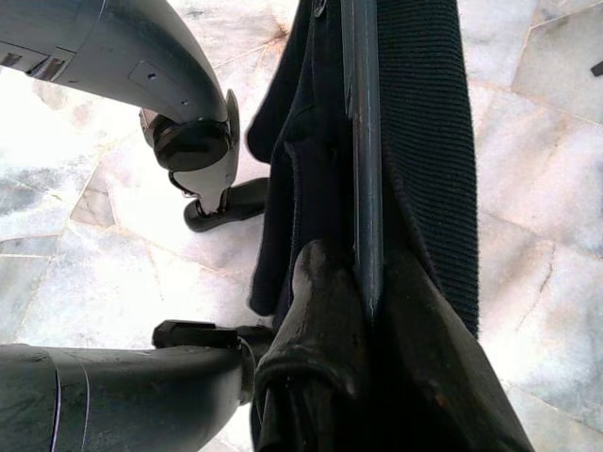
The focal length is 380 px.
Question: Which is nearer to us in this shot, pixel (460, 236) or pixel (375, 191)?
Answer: Pixel (375, 191)

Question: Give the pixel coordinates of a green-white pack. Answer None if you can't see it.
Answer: None

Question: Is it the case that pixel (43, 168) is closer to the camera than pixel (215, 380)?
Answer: Nope

